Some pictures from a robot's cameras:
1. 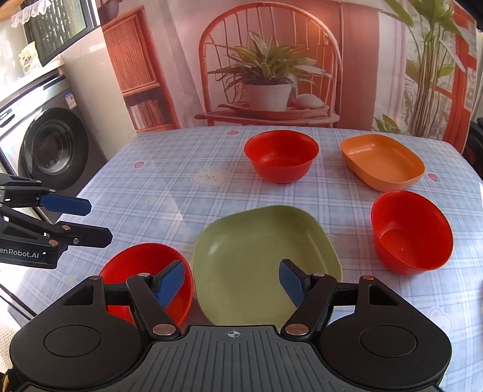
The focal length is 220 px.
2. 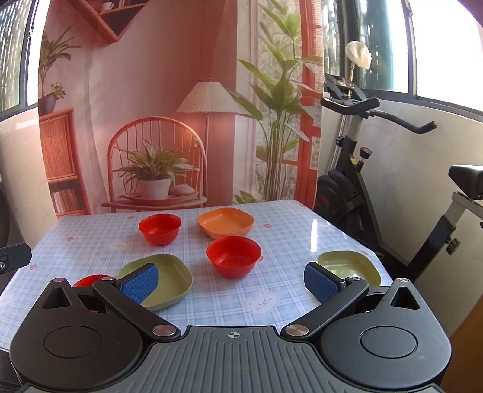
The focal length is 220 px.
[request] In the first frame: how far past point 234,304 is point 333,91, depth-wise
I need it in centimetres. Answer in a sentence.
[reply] The front-to-back separation from point 234,304 back to point 333,91 is 34.1 cm.
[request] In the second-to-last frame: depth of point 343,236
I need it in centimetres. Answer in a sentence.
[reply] The image puts point 343,236 at a depth of 27.2 cm.
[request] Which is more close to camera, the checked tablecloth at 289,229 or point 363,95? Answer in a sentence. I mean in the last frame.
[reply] Of the two, the checked tablecloth at 289,229 and point 363,95, the one nearest the camera is the checked tablecloth at 289,229.
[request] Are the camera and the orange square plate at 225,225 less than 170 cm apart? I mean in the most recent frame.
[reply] yes
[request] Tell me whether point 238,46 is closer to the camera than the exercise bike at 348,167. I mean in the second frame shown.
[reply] yes
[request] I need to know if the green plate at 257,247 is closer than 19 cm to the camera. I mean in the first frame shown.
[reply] no
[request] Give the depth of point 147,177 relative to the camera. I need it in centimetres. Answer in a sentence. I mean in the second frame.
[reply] The distance between the lens and point 147,177 is 89.5 cm.
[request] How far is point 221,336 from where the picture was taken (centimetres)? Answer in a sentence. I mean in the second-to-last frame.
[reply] The range from the camera to point 221,336 is 5.4 cm.
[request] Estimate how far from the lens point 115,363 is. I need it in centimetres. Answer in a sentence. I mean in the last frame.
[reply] In camera coordinates, point 115,363 has a depth of 3.9 cm.
